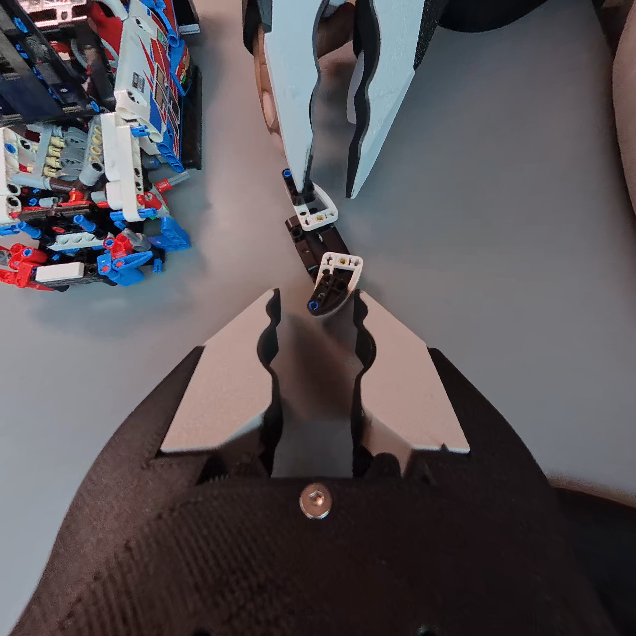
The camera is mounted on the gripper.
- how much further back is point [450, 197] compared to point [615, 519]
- 6.2 centimetres.
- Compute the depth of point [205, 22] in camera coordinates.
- 23.8 centimetres.
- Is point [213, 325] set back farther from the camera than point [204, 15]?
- No.
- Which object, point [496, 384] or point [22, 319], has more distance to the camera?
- Point [22, 319].
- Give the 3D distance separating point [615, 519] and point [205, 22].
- 43.4 centimetres.
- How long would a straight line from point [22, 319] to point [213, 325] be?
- 12.5 centimetres.
